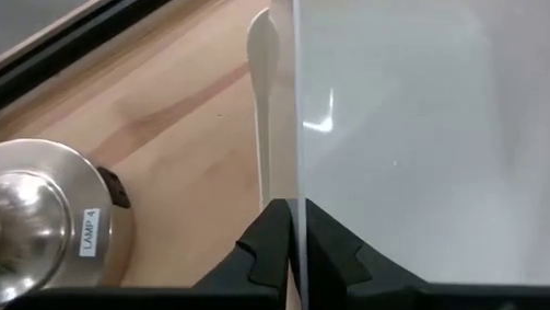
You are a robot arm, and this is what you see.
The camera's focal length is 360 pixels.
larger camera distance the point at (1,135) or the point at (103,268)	The point at (1,135)
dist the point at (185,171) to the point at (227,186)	33 mm
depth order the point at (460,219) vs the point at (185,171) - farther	The point at (185,171)
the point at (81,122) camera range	265 mm
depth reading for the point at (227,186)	252 mm
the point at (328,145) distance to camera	152 mm
